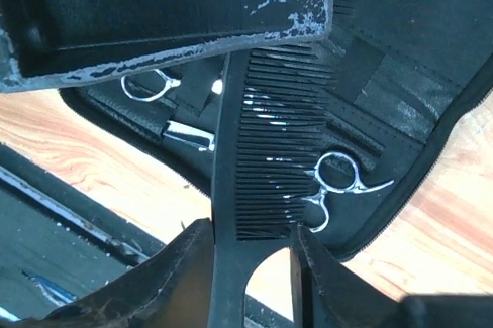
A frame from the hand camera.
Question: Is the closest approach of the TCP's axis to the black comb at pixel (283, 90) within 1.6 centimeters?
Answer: Nope

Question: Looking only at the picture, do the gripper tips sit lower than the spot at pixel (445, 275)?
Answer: Nope

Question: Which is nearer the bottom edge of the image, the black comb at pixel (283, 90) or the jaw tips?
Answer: The jaw tips

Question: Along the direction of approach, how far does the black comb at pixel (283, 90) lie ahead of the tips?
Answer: 110 millimeters

